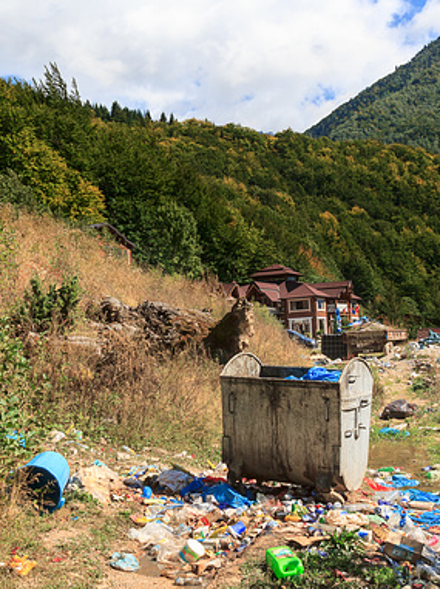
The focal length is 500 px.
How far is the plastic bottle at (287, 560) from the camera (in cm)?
388.5
